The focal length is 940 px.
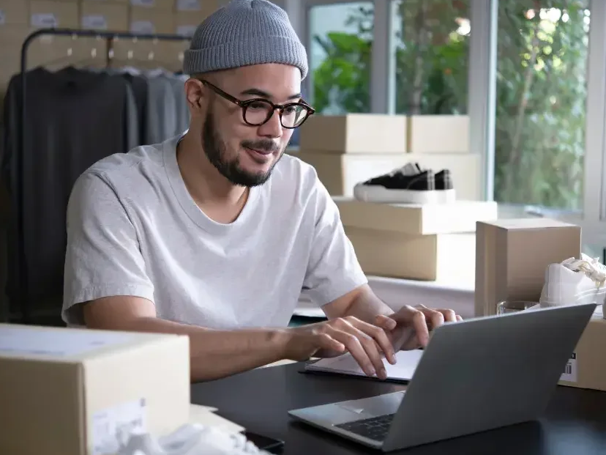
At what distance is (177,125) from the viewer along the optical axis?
12.7ft

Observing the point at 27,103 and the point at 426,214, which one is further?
the point at 27,103

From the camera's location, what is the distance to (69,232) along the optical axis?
177 cm

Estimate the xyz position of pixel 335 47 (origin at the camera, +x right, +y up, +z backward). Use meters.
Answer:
(0.14, 0.78, -4.08)

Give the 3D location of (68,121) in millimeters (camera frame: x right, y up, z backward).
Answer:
(-934, 423, -3750)

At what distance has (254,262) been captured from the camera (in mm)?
1940

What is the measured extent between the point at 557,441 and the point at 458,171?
215 centimetres

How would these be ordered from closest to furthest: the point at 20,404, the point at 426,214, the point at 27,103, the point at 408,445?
the point at 20,404
the point at 408,445
the point at 426,214
the point at 27,103

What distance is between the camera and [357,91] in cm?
402

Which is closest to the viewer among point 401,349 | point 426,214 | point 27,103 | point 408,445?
point 408,445

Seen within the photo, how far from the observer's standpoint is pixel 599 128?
10.2ft

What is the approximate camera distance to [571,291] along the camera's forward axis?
163cm

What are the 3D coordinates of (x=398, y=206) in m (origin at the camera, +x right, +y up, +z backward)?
(0.28, 0.06, -2.74)

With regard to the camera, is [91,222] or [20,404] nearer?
[20,404]

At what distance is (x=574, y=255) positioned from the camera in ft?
6.07

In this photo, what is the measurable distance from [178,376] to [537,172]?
8.28ft

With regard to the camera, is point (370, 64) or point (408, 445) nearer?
point (408, 445)

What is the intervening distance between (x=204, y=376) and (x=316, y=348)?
0.68 ft

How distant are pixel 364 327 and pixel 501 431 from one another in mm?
255

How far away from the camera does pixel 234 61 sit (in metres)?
1.78

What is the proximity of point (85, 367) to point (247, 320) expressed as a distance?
1049mm

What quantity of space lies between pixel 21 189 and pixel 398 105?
1577 millimetres

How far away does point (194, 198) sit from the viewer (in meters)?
1.88
